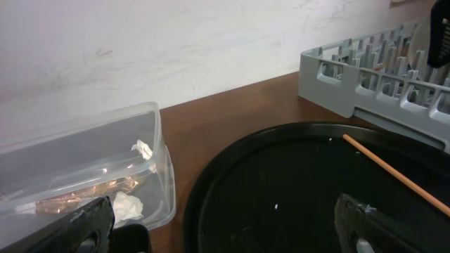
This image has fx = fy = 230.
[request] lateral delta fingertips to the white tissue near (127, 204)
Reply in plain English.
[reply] Best guess: 124 mm left.
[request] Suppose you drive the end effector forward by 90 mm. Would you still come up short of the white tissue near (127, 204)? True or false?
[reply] True
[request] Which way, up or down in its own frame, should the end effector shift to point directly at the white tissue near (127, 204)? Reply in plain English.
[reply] It's down.
